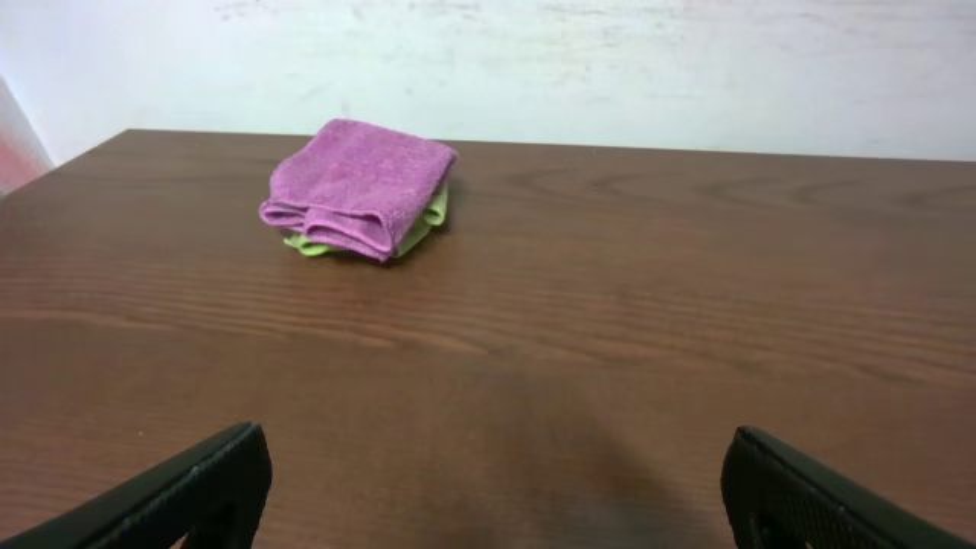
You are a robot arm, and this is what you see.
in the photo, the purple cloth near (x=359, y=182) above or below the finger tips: Above.
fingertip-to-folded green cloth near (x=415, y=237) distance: 328 mm.
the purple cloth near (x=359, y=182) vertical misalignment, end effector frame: Down: 37 mm.
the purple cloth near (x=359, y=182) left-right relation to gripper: Left.
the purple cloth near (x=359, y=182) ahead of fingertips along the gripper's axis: 320 mm.
